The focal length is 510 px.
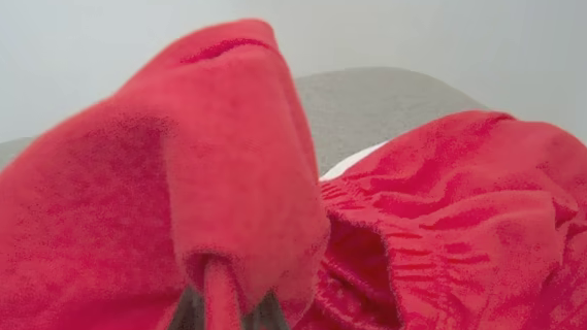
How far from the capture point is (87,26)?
56.0cm

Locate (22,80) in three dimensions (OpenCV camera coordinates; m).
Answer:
(-0.293, -0.091, 0.554)

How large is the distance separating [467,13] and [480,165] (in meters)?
0.52

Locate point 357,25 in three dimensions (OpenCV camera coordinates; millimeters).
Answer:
(73, -161, 664)

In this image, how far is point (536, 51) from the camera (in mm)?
769

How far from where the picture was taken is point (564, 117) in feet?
2.76

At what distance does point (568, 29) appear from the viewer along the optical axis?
77.2 cm

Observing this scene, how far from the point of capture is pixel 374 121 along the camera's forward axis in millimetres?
386

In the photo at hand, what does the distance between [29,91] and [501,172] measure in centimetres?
50.9

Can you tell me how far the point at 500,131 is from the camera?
257 millimetres

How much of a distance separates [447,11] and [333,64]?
0.507ft

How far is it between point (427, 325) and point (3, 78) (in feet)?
1.79

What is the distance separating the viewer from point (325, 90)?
44.6 centimetres

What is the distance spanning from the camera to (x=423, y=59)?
71.4cm

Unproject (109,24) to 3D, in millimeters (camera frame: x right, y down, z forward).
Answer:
(-196, -147, 567)

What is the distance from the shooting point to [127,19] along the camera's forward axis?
1.873 ft
